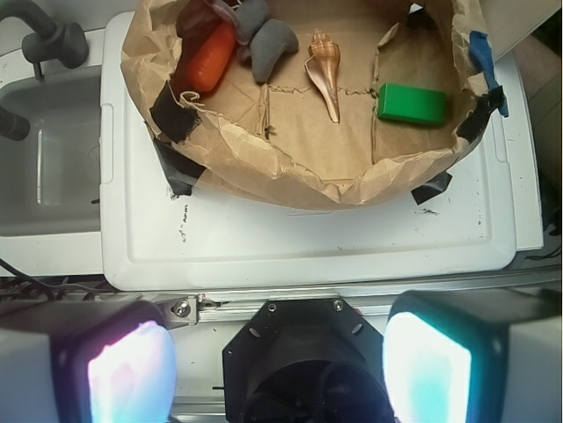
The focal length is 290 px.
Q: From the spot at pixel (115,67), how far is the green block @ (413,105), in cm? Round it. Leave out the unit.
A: 32
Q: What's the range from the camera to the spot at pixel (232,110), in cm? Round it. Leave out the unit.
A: 28
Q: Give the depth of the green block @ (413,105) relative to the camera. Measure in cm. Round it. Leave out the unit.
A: 26
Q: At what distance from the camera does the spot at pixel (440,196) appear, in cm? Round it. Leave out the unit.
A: 29
